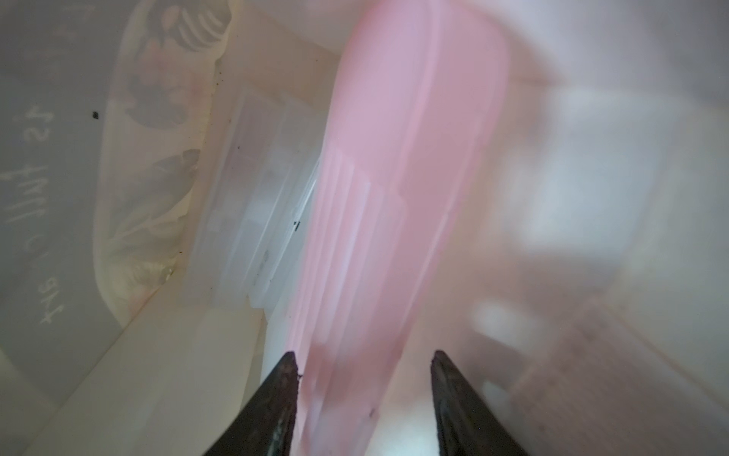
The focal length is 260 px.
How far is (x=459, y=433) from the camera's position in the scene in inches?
2.75

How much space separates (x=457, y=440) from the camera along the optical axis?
76 mm

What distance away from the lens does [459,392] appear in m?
0.07

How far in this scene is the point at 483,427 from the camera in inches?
2.43

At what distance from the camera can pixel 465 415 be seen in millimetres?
66

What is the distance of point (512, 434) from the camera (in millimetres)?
111

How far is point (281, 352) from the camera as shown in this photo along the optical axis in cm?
24.5

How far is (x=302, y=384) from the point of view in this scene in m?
0.10
